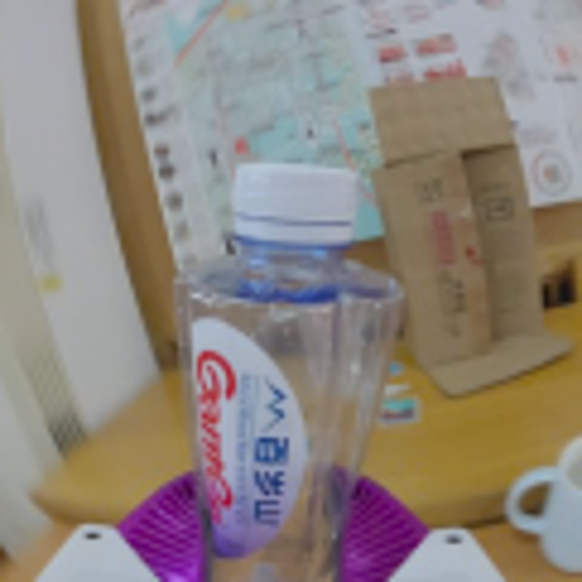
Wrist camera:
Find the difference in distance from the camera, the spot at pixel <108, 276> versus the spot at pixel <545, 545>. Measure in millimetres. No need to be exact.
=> 528 millimetres
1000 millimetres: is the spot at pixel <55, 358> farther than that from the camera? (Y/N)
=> N
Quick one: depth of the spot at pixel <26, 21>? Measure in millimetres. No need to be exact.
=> 576 millimetres
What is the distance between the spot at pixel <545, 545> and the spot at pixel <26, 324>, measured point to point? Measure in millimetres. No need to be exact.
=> 717 millimetres
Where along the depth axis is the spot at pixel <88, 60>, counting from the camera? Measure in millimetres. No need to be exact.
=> 794 millimetres
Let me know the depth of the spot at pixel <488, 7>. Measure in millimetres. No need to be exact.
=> 614 millimetres
